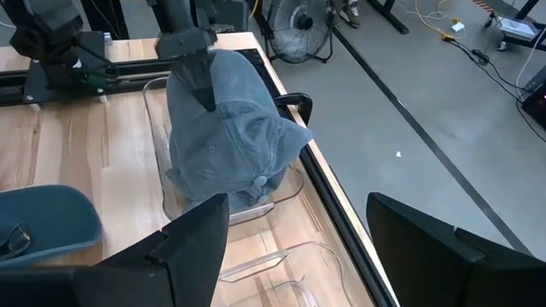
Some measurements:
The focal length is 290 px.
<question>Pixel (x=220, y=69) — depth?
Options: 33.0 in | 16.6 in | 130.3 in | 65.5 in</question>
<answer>16.6 in</answer>
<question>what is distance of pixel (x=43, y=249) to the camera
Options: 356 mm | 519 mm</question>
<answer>356 mm</answer>
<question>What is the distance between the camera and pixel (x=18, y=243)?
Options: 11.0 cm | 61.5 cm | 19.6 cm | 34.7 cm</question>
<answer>34.7 cm</answer>
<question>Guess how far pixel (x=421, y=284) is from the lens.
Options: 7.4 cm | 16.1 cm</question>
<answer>7.4 cm</answer>
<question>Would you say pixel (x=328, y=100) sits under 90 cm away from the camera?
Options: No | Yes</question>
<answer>No</answer>
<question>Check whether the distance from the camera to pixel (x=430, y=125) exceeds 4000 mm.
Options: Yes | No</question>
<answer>No</answer>
